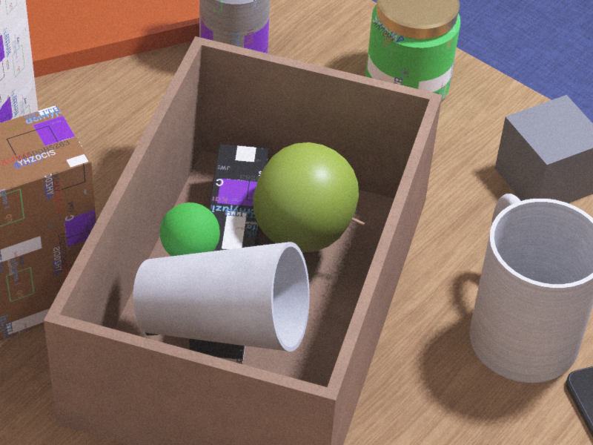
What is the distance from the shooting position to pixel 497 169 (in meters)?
1.271

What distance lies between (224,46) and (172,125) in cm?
7.9

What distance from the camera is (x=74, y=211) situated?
1070 mm

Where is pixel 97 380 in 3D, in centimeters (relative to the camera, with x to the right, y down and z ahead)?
(-13.5, 10.7, 102.6)

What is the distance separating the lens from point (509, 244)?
1.127 metres

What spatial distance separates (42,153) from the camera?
1045 mm

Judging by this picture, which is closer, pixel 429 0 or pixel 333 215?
pixel 333 215

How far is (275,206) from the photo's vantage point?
1.119 metres

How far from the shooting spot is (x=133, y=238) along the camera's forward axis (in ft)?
3.707

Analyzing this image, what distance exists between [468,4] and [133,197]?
1.540m

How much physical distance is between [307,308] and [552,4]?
63.44 inches

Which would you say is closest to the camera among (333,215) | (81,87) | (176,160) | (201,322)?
(201,322)

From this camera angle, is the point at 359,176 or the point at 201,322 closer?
the point at 201,322

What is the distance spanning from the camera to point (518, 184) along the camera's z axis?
4.092 ft

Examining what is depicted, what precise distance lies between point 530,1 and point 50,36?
4.480 ft

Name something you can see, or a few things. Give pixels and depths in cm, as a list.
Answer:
- jar (413, 43): 125.7 cm
- ball (189, 230): 105.8 cm

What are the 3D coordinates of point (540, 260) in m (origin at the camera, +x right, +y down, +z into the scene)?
(0.185, 0.029, 1.146)

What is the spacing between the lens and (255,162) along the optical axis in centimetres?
120.3
